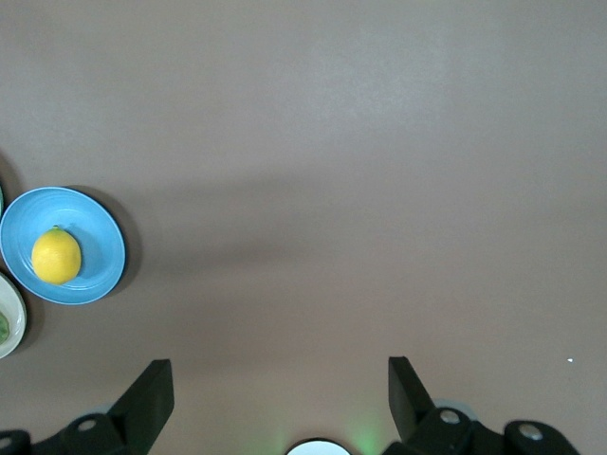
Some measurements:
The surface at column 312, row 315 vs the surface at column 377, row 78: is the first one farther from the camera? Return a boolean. true
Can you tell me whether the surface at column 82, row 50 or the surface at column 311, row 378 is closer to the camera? surface at column 82, row 50
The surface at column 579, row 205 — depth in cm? 58.8
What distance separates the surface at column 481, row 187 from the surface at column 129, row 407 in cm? 58.7
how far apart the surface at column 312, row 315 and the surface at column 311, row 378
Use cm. 12.9
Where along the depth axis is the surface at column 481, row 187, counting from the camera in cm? 58.1
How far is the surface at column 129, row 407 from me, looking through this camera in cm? 11.4
